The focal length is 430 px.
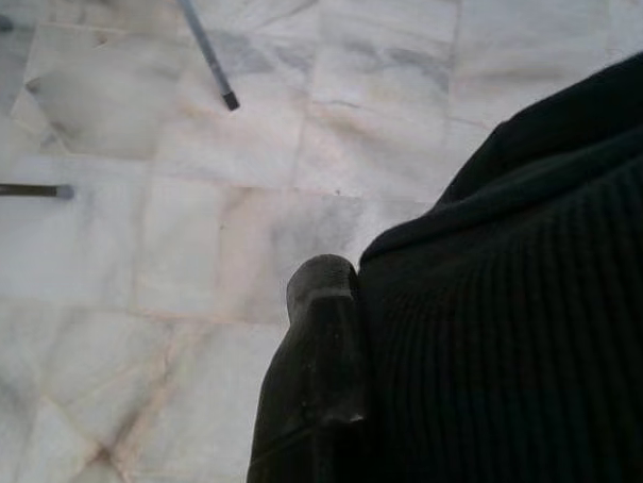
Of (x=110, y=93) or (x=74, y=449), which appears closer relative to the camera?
(x=74, y=449)

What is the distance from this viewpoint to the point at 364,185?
806 millimetres

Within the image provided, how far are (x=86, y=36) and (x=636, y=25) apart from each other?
1181mm

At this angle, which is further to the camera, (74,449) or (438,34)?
(438,34)

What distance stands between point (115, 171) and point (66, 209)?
0.364 feet

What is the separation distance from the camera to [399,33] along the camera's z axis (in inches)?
36.04

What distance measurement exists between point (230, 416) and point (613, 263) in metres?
0.70

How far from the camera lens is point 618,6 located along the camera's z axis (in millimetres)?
936

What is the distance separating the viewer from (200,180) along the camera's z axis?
31.72 inches

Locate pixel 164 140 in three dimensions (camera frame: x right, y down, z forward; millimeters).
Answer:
(-306, -195, 830)

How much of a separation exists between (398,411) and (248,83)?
89.7cm

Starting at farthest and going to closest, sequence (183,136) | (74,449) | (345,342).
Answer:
(183,136) > (74,449) > (345,342)

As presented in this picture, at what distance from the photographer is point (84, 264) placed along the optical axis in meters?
0.76

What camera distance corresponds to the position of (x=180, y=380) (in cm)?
69.6

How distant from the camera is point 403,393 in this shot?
0.06 metres

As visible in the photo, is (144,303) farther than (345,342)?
Yes

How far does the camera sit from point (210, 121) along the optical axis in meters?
0.84

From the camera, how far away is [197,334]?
71.9 cm

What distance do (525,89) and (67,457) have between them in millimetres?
1052

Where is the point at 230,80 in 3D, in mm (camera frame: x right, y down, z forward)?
(-188, -330, 874)

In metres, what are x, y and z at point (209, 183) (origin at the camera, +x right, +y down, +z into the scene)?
(-0.209, -0.108, 0.804)

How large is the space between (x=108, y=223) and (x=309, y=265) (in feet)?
2.57

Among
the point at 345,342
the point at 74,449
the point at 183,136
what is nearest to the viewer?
the point at 345,342
